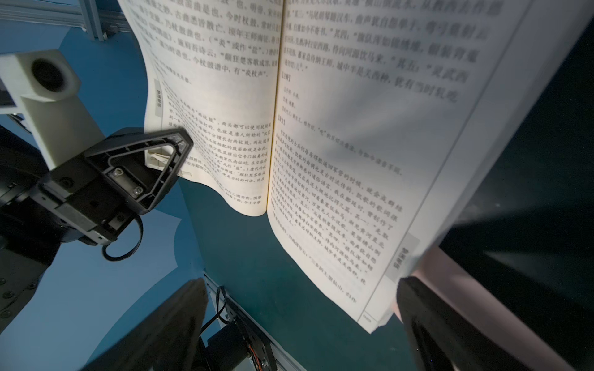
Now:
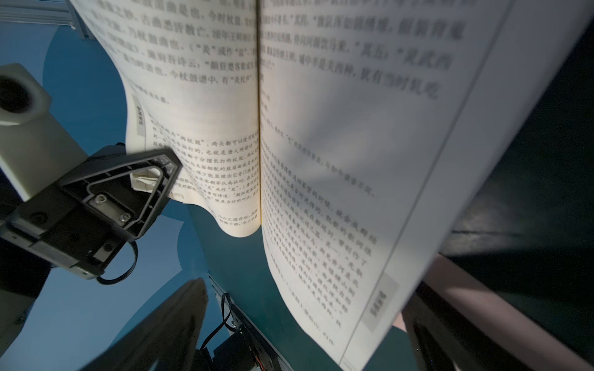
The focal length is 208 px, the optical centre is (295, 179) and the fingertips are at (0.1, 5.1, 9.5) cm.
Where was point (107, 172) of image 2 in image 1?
[127, 147]
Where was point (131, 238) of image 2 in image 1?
[141, 211]
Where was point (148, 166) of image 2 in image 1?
[163, 143]
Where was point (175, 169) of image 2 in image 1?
[187, 147]
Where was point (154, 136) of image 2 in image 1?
[170, 117]
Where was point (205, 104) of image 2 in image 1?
[219, 88]
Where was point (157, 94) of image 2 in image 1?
[183, 75]
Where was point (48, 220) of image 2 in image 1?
[74, 186]
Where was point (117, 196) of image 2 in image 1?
[132, 171]
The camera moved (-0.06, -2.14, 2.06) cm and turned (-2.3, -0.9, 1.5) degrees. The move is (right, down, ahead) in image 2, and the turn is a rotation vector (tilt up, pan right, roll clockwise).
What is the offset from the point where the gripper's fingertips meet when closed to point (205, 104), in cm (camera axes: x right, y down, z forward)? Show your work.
Match in image 1: (219, 88)
Lens distortion: small, but non-square pixels can throw off triangulation
Estimated depth ≈ 10.2 cm
Right of the camera ≈ -4.4 cm
Down from the camera ≈ -3.4 cm
From the fingertips = (right, down, depth) − fingertips = (-4.4, -3.4, 10.2) − (0.1, 5.1, 9.5) = (-4.5, -8.5, 0.7) cm
Between the fingers? no
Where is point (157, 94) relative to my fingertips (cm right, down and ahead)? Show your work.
Match in image 1: (183, 75)
Lens distortion: small, but non-square pixels can throw off triangulation
Estimated depth ≈ 9.9 cm
Right of the camera ≈ -6.6 cm
Down from the camera ≈ -3.8 cm
From the fingertips = (right, down, depth) − fingertips = (-6.6, -3.8, 9.9) − (0.1, 5.1, 9.5) = (-6.7, -8.9, 0.4) cm
Between the fingers? no
